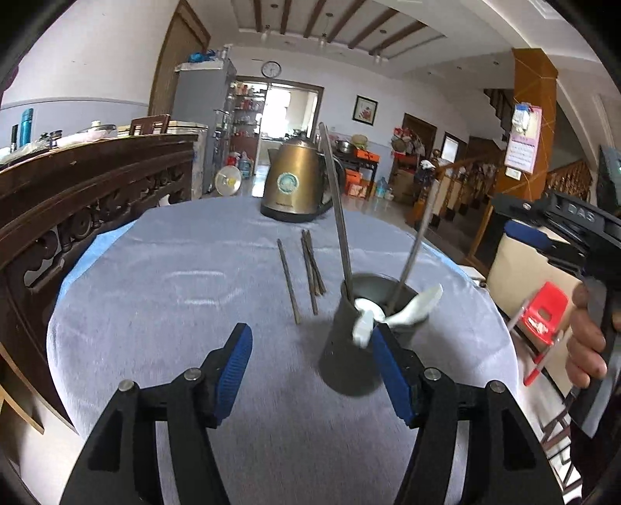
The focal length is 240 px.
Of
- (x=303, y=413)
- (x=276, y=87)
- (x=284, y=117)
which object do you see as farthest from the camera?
(x=284, y=117)

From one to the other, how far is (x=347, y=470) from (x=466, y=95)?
5933mm

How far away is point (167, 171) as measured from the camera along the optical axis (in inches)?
25.67

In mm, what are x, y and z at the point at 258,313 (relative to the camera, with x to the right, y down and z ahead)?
(-65, 59, 293)

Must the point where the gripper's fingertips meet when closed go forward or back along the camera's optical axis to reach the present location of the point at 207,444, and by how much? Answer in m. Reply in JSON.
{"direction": "back", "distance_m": 0.086}

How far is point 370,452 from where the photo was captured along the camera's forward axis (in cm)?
15.7

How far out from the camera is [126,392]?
2.08 inches

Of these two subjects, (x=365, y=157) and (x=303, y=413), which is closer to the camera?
(x=303, y=413)

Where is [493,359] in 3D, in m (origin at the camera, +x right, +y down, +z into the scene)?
(0.293, 0.148, 0.274)

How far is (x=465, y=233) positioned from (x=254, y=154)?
3.870 metres

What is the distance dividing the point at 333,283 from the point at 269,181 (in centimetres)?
33.6

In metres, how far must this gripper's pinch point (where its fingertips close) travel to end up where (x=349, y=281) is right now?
0.083

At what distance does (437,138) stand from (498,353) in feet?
19.303

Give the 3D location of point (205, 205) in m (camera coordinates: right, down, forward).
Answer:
(-0.291, -0.170, 0.604)

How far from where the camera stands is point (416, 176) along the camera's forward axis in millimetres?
2864

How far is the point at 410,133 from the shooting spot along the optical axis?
433.5 cm

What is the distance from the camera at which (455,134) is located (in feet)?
14.394

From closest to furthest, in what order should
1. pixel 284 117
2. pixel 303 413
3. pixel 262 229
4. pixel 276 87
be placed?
pixel 303 413 < pixel 262 229 < pixel 276 87 < pixel 284 117

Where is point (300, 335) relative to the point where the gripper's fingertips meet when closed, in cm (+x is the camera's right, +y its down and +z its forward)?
(-1.1, 4.6, 14.5)

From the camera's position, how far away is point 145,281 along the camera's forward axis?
288 millimetres

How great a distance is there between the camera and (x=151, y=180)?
542 mm

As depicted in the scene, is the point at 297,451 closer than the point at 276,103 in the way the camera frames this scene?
Yes

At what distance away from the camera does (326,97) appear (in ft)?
12.461

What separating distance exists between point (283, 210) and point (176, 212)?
27.8 centimetres

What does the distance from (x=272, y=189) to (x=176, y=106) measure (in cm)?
277.1

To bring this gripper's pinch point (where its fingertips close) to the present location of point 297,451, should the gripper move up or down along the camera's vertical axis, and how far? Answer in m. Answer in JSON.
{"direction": "down", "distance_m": 0.116}

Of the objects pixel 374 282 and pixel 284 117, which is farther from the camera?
pixel 284 117
